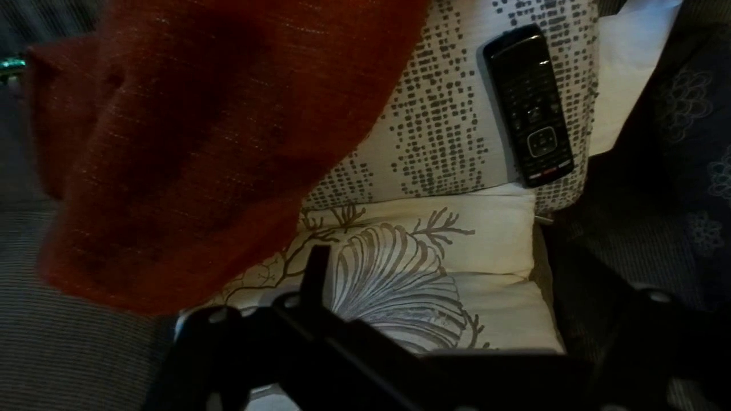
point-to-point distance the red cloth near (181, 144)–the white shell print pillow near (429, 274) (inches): 10.5
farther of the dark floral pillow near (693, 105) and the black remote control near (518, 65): dark floral pillow
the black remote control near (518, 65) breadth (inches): 2.1
